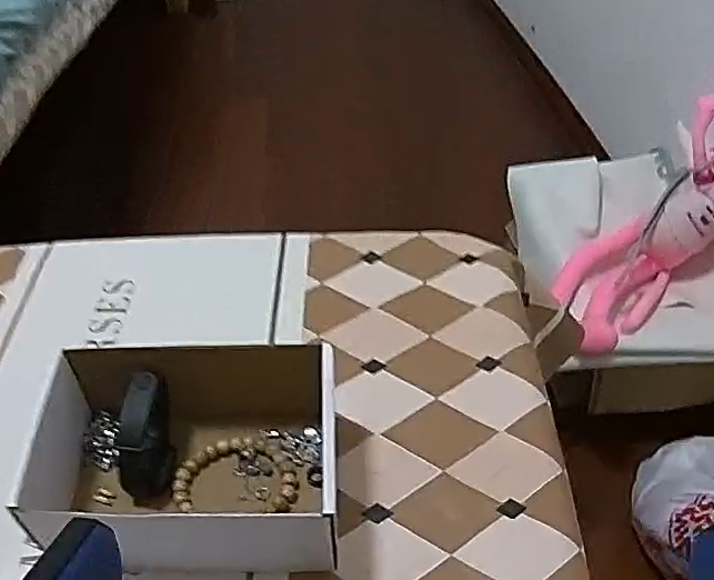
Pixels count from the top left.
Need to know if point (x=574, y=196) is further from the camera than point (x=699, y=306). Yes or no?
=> Yes
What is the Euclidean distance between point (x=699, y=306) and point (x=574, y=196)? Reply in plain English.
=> The segment joining point (x=699, y=306) and point (x=574, y=196) has a length of 280 millimeters.
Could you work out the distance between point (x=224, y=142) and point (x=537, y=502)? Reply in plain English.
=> The vector from point (x=224, y=142) to point (x=537, y=502) has a length of 1378 millimeters.
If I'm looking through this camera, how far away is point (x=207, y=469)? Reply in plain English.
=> From the lens, point (x=207, y=469) is about 429 millimeters away.
